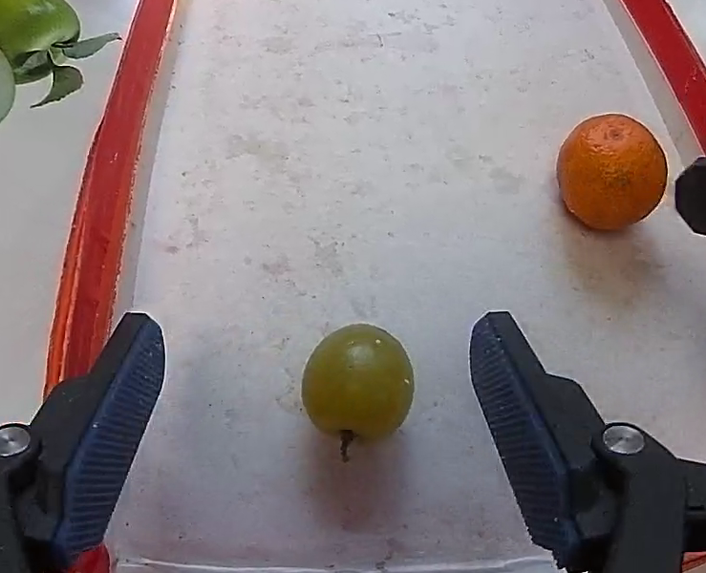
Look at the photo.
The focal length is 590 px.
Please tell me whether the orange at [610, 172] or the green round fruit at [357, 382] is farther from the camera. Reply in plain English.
Between the green round fruit at [357, 382] and the orange at [610, 172], the one that lies farther from the camera is the orange.
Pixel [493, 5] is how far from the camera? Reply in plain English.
The distance from the camera to pixel [493, 5] comes out to 225mm.
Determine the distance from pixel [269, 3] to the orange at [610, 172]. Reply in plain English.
The direct distance between pixel [269, 3] and the orange at [610, 172] works out to 146mm.
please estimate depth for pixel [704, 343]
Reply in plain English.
Pixel [704, 343] sits 167mm from the camera.
